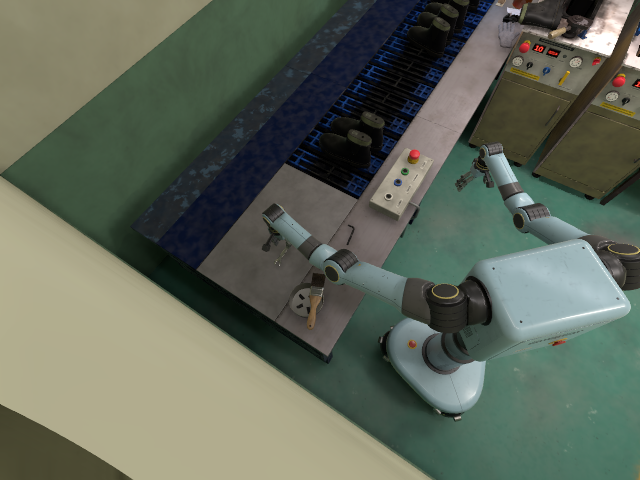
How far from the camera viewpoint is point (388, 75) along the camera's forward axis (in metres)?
2.036

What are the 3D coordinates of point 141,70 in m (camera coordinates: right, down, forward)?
(-0.795, -0.754, 1.549)

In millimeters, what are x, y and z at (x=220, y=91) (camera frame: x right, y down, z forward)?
(-580, -865, 2027)

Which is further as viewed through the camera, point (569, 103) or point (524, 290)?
point (569, 103)

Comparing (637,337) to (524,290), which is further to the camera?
(637,337)

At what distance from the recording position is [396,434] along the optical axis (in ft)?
5.939

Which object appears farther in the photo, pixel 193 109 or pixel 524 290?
pixel 193 109

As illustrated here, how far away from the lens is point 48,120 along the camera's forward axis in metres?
1.327

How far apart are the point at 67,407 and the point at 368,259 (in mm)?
1472

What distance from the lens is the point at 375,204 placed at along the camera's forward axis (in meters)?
1.531

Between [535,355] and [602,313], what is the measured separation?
4.506 feet

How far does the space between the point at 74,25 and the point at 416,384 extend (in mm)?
2037

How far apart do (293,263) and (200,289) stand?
99.8 cm

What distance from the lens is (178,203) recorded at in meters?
1.662

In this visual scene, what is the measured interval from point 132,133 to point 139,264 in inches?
33.08

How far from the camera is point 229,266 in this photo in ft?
4.874

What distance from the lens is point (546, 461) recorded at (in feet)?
5.676

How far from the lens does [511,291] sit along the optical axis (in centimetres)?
82.4

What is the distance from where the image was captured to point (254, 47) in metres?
2.095

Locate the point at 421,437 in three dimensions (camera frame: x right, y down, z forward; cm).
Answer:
(52.5, 102.1, 179.9)

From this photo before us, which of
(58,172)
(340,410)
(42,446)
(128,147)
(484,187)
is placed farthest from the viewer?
(484,187)

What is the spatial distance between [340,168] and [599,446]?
190.7 cm

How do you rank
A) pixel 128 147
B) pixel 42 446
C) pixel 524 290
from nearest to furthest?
pixel 42 446 → pixel 524 290 → pixel 128 147
